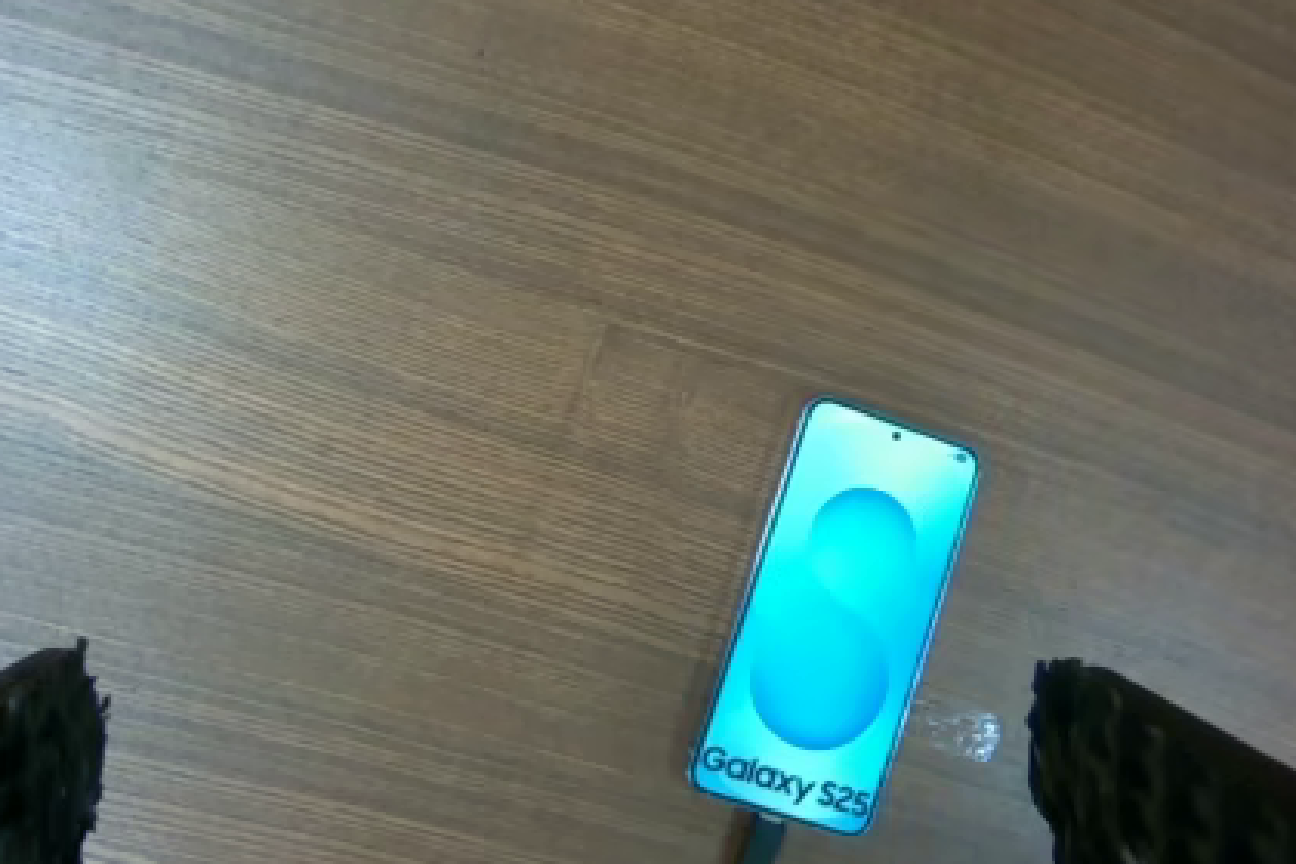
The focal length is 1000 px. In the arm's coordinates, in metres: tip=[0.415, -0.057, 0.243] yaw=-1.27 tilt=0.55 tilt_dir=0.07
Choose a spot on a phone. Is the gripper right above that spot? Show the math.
Phone: at (874, 495)
Where the gripper would land: (479, 506)
Gap right in the image ≈ 0.141 m
Gap up in the image ≈ 0.005 m
Image right, in the arm's axes = (cos(yaw), sin(yaw)) = (cos(-1.27), sin(-1.27)) = (0.296, -0.955)
Image up, in the arm's axes = (-sin(yaw), cos(yaw)) = (0.955, 0.296)
Move = gap right × image right + gap up × image up = 0.141 × (0.296, -0.955) + 0.005 × (0.955, 0.296) = (0.047, -0.133) m
New position = tip + move = (0.415, -0.057) + (0.047, -0.133) = (0.462, -0.190) m
Distance to move = √(0.047² + (-0.133)²) = 0.141 m
Lined up (within 0.02 m)? 0.141 ≥ 0.02, so no
